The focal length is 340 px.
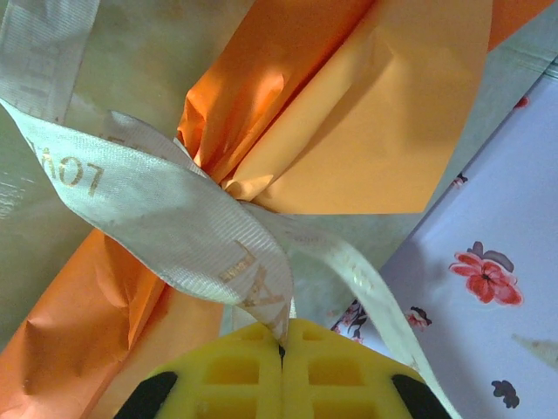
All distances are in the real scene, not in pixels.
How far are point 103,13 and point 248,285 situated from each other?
127 mm

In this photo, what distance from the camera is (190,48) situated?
0.16 m

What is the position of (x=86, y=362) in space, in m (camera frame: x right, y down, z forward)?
(-0.085, 0.068, 0.150)

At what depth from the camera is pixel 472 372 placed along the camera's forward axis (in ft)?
1.85

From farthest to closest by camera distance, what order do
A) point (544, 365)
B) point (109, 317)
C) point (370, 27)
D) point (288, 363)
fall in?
point (544, 365) → point (109, 317) → point (370, 27) → point (288, 363)

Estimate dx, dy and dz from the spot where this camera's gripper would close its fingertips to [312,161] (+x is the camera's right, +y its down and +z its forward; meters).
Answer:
(0.016, -0.054, 0.075)

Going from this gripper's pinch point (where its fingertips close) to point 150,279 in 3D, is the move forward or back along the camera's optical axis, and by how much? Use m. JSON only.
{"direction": "forward", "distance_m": 0.063}

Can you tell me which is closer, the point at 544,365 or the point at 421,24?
the point at 421,24

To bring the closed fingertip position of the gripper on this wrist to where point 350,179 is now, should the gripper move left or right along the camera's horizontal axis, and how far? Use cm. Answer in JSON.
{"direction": "right", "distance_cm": 3.7}

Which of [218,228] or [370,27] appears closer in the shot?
[218,228]

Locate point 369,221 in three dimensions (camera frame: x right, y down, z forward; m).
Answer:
(0.118, 0.016, 0.449)

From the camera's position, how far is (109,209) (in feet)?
0.26

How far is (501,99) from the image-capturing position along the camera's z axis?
510 millimetres

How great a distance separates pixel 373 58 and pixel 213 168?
0.09 m

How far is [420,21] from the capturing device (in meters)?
0.14

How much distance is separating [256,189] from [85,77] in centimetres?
8.7

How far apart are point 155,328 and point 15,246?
8.1 centimetres

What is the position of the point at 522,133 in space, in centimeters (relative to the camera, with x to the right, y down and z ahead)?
(43.8, -13.5, 60.9)

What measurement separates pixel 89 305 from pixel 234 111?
113mm

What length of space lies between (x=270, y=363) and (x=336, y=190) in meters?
0.13

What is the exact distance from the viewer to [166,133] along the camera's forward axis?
0.602 feet

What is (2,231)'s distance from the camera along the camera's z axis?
0.517ft

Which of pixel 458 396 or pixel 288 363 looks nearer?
pixel 288 363

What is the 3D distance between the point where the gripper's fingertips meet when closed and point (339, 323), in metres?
0.65

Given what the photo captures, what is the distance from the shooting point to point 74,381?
0.15 m

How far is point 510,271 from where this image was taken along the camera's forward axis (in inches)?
22.43

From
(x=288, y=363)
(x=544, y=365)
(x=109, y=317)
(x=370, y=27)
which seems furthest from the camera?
(x=544, y=365)
